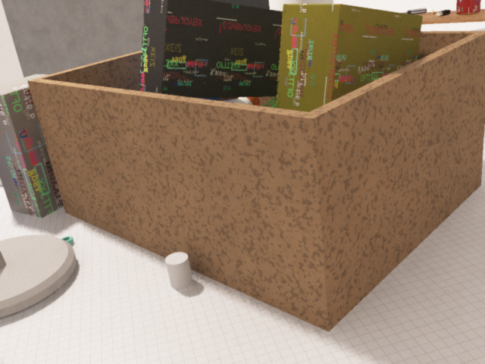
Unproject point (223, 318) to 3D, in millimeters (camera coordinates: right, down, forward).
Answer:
(-16, 112, 432)

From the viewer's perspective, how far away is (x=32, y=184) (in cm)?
64.3

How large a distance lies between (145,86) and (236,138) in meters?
0.164

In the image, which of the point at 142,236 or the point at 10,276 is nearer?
the point at 10,276

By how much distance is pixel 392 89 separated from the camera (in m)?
0.402

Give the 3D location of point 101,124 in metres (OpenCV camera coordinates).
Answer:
(-0.140, -0.057, 0.521)

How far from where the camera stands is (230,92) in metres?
0.558

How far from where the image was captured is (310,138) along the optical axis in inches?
13.45

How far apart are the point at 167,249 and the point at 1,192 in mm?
366

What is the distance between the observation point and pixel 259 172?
0.387 m

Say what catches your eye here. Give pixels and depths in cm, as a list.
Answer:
- box (339,51): 43.4 cm

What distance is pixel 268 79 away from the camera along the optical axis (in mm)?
593

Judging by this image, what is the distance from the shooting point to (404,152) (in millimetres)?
437

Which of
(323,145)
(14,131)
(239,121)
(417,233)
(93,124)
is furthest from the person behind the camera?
(14,131)

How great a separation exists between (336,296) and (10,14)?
2.600 meters

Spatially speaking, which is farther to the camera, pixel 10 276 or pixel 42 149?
pixel 42 149

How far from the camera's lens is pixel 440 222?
0.525 meters

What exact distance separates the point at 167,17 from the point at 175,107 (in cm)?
10.2
